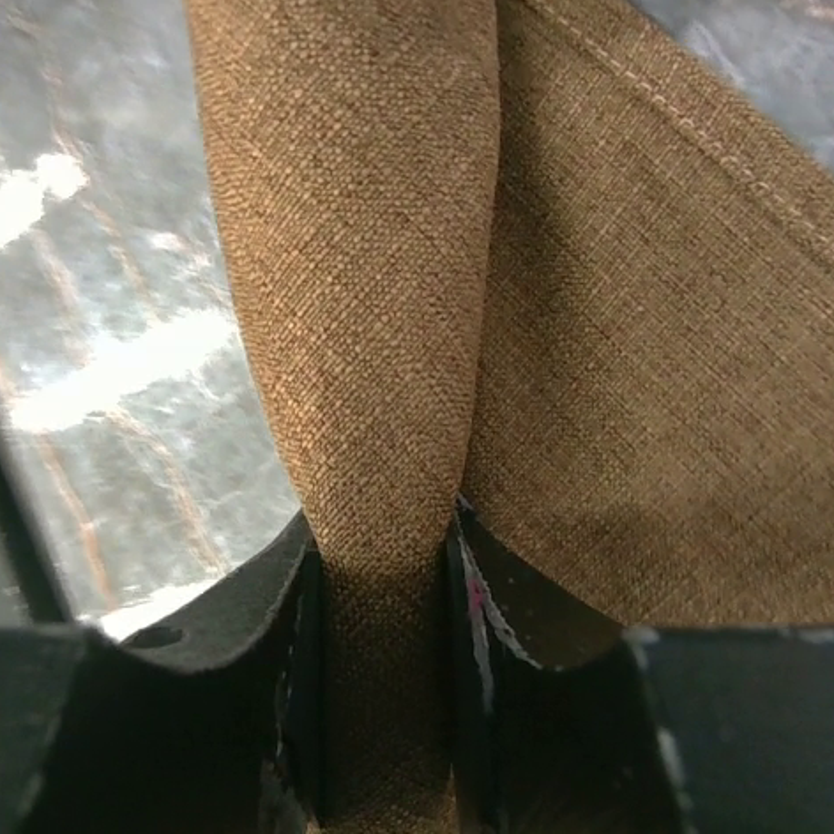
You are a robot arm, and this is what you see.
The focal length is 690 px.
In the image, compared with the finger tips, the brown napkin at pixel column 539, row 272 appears higher.
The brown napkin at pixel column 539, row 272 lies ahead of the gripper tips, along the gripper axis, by 0.027 m.
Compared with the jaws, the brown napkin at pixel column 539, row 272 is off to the right.
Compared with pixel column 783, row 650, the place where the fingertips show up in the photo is higher.
